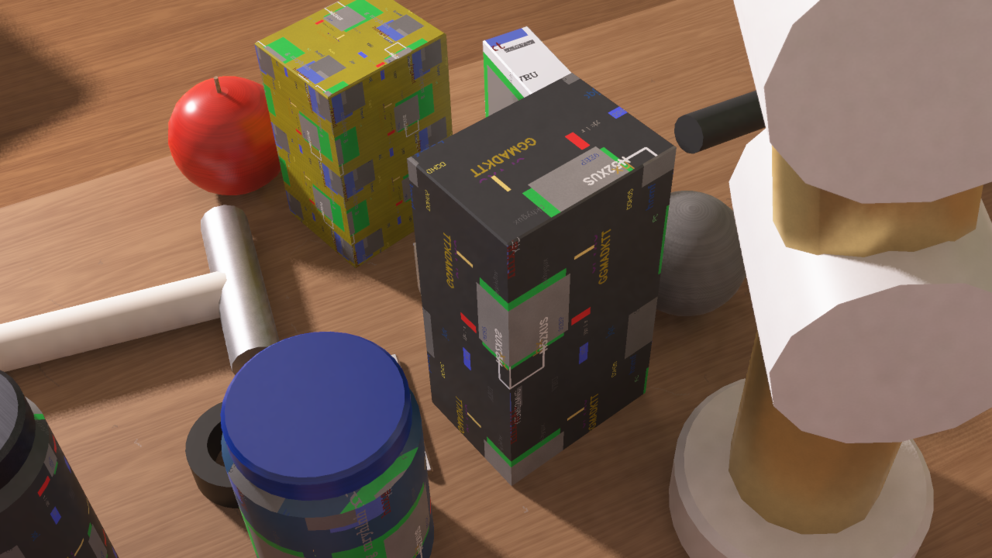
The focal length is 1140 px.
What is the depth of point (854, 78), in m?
0.292
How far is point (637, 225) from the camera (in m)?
0.479
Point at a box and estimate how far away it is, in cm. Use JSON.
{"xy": [540, 269], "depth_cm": 45.1}
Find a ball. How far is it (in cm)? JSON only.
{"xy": [699, 256], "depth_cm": 57.2}
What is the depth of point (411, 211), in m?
0.655
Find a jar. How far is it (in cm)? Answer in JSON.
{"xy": [328, 451], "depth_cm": 43.2}
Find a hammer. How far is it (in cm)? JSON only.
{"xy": [162, 306], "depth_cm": 60.1}
